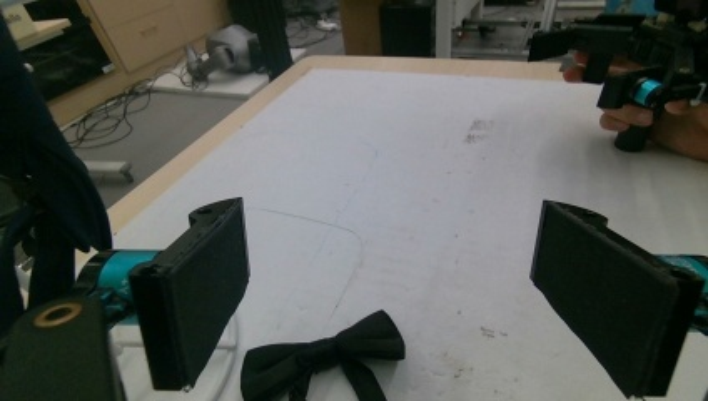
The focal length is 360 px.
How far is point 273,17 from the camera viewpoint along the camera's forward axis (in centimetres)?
125.9

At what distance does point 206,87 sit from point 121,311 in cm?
240.8

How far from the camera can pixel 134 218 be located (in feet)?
1.20

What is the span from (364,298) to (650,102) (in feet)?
0.79

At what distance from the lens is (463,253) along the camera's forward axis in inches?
10.98

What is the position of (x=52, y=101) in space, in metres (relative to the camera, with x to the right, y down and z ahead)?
(-1.759, -0.576, 2.095)

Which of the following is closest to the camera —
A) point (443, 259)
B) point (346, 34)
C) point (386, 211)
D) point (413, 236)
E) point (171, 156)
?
point (443, 259)

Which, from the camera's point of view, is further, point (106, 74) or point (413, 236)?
point (106, 74)

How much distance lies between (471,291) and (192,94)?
2.37m

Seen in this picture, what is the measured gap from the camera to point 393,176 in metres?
0.36

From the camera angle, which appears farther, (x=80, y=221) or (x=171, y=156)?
(x=171, y=156)

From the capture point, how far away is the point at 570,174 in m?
0.33

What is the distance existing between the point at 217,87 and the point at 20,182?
7.497 feet

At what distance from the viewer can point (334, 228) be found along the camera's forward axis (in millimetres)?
316

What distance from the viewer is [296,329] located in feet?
0.81

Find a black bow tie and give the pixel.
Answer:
(324, 358)

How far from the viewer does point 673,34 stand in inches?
10.62

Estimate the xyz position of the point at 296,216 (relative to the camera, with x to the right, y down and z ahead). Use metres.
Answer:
(-0.053, 0.015, 0.335)
